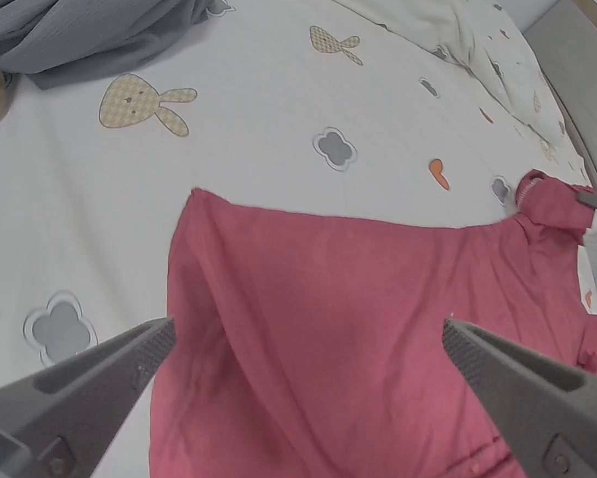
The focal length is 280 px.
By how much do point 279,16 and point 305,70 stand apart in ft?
0.343

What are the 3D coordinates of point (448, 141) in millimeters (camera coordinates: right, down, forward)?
(210, -129, 350)

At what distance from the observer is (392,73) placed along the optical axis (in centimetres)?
35.2

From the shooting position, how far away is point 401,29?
403mm

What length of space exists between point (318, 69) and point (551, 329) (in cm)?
46.7

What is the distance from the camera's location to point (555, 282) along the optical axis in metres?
0.342

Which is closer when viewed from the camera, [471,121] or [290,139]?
[290,139]

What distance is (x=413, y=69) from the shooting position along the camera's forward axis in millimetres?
382

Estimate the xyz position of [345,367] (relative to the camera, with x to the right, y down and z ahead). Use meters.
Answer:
(0.032, 0.092, 0.195)

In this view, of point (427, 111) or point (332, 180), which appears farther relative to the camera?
point (427, 111)

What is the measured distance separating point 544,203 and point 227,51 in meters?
0.452

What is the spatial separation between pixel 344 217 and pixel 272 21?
0.270 m

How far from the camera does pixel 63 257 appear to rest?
15.1cm

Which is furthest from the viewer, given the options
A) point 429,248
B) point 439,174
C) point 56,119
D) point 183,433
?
point 439,174

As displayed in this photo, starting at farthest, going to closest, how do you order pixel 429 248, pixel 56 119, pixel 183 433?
pixel 429 248, pixel 56 119, pixel 183 433

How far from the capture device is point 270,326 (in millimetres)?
183

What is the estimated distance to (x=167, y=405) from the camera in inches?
5.78

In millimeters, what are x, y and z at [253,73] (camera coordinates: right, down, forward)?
(-47, -165, 253)

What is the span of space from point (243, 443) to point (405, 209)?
0.241m

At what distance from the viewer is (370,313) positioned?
21.8 cm

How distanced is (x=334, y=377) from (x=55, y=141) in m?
0.261

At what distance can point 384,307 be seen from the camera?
22.4 centimetres
